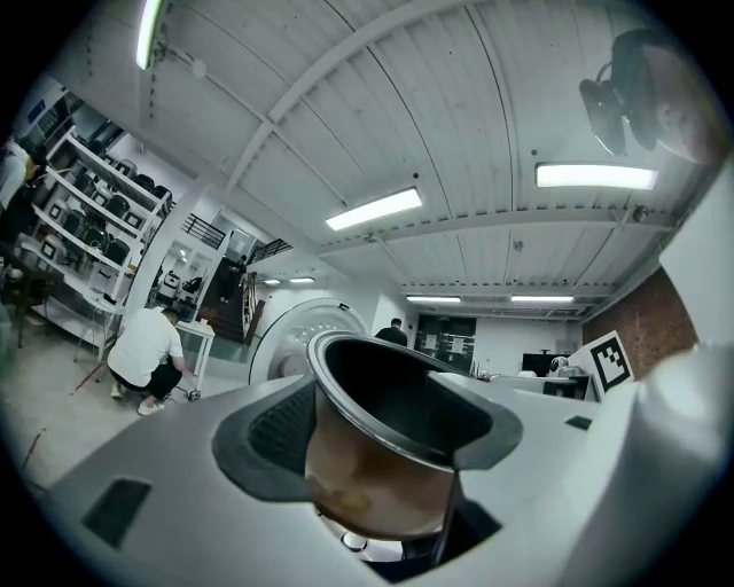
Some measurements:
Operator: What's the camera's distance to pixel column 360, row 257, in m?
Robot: I'd estimate 3.509 m.
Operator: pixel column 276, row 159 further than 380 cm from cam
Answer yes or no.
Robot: no
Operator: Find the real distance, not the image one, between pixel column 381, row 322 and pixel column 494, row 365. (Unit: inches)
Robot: My estimate is 127.5 in.
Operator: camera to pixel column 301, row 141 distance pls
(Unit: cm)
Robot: 141.4 cm or so.
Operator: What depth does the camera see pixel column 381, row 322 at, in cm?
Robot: Around 378.5 cm.
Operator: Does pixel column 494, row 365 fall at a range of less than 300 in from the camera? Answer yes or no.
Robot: yes
